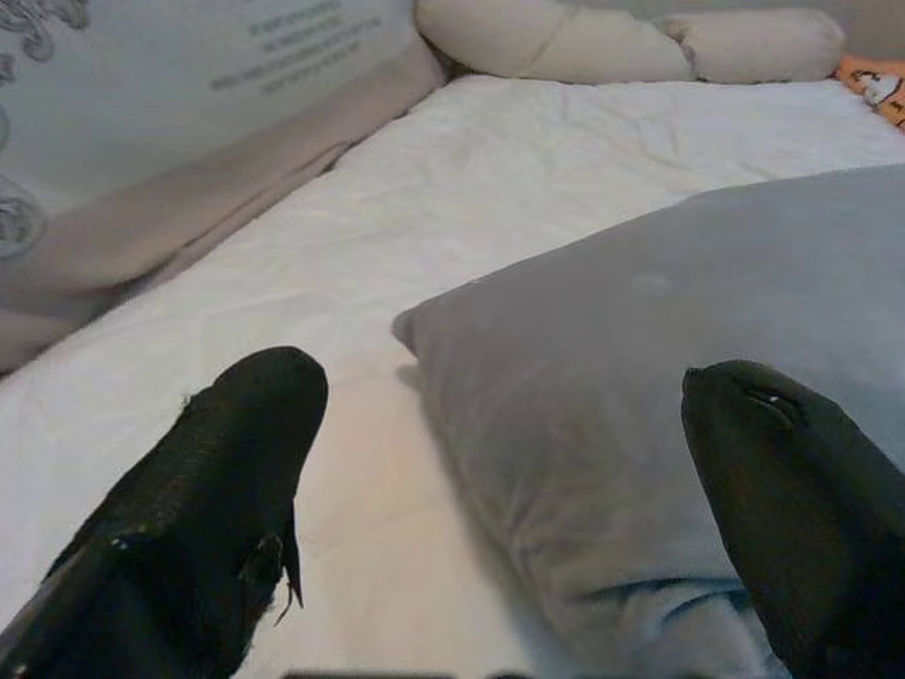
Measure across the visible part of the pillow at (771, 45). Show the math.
Physical size ≈ 26.5 cm
Edge pixels: (683, 48), (842, 43)
Apparent size = √((842 − 683)² + (48 − 43)²) = 159 px
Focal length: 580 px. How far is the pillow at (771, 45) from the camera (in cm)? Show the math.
Distance = focal length × physical size / apparent size = 580 × 26.5 / 159 = 96.7 cm
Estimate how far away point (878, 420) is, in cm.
17.3
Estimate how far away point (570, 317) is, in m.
0.228
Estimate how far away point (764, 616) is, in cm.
7.6
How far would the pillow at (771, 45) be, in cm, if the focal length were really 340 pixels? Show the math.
Distance = focal length × physical size / apparent size = 340 × 26.5 / 159 = 56.7 cm
